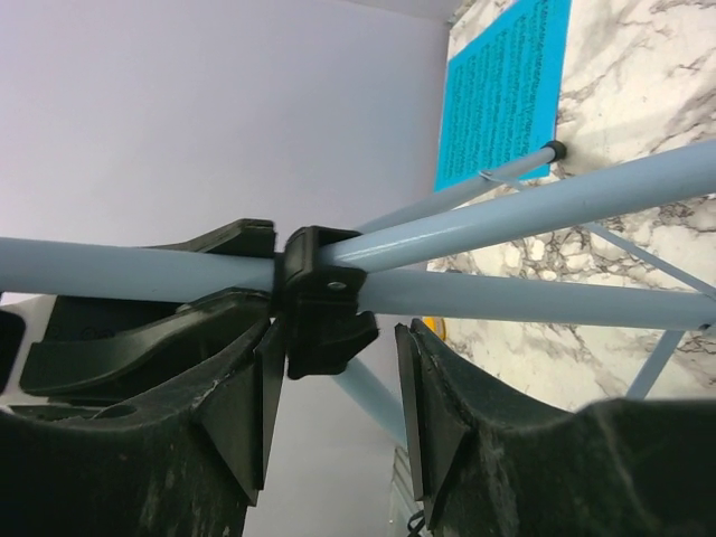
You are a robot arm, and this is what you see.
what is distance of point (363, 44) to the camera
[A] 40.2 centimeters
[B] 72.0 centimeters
[B]
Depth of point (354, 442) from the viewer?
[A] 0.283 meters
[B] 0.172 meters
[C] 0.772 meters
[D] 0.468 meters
[C]
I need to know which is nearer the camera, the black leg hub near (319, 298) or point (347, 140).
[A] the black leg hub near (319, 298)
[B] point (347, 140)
[A]
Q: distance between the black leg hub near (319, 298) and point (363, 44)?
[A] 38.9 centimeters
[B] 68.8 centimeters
[B]
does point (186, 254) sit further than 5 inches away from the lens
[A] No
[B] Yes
[B]
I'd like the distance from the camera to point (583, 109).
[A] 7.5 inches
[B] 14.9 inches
[B]
